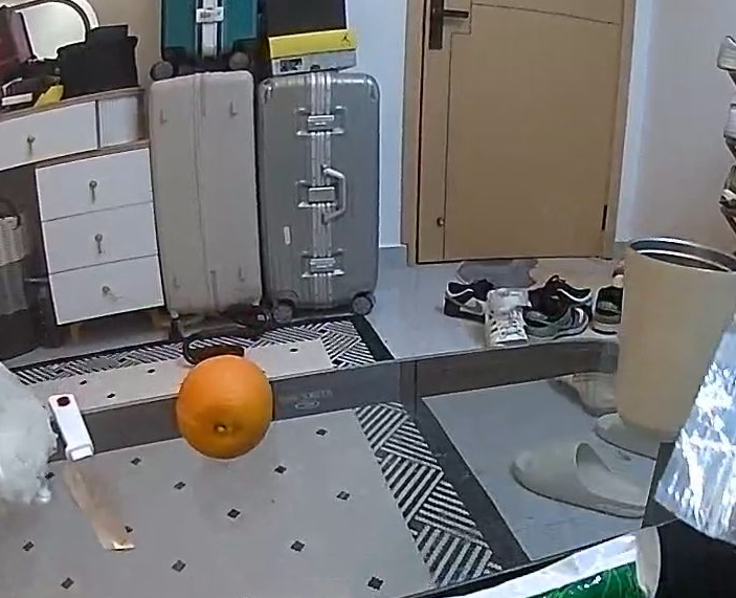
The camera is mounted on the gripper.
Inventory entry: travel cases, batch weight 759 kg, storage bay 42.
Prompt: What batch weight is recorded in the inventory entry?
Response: 759 kg

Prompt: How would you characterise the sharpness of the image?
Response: Somewhat soft and slightly grainy.

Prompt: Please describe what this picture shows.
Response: The picture shows an orange and other items on a reflective glass surface in the foreground, with suitcases, a white chest of drawers, several shoes and a closed door in the room behind.

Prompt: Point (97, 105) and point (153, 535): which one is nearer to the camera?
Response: Point (153, 535)

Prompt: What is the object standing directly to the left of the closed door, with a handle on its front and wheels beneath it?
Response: It is a silver-grey hard-shell suitcase.

